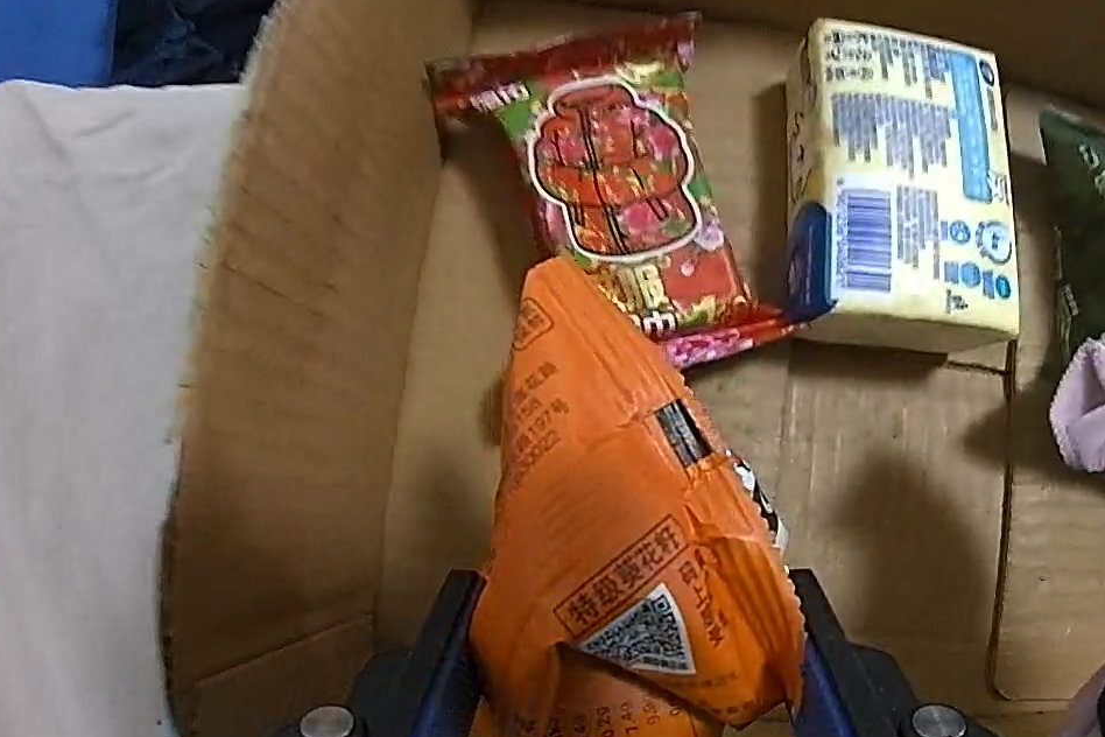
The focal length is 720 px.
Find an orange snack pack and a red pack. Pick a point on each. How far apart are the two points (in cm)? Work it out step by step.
Orange snack pack: at (637, 624), depth ≈ 9.0 cm
Red pack: at (592, 113), depth ≈ 20.0 cm
Offset in the image plane ≈ 11.4 cm
Depth offset = 20.0 - 9.0 = 11.0 cm
Distance = √(offset in the image plane² + depth offset²) = √(11.4² + 11.0²) = 15.8 cm
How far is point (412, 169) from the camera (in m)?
0.200
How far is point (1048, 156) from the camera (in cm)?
20.9
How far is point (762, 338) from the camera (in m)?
0.196
